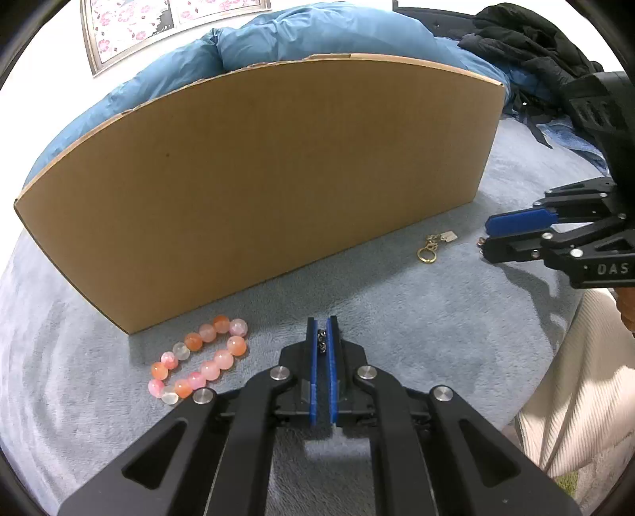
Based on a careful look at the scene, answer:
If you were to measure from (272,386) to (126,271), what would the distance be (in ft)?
0.288

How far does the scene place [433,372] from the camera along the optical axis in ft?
0.327

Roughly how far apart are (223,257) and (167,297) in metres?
0.042

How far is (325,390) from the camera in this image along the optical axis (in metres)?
0.100

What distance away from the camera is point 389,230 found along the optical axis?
6.27 inches

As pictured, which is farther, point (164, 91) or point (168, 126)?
point (164, 91)

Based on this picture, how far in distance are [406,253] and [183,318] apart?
0.145 meters

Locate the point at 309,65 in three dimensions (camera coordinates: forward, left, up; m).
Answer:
(0.064, 0.003, 0.070)

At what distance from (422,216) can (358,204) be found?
0.217ft

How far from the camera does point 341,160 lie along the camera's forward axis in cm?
10.3

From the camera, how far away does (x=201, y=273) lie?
0.379 ft

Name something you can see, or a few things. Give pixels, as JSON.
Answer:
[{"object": "pink bead bracelet", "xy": [198, 357]}]

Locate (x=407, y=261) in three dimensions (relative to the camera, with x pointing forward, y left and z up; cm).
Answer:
(14.5, -5.6, 0.3)

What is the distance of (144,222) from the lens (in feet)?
0.267

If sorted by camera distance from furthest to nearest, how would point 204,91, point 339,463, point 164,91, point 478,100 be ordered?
point 164,91
point 478,100
point 339,463
point 204,91

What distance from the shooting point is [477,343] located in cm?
10.5

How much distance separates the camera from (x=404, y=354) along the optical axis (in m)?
0.108

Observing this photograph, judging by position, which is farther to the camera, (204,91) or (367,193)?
(367,193)
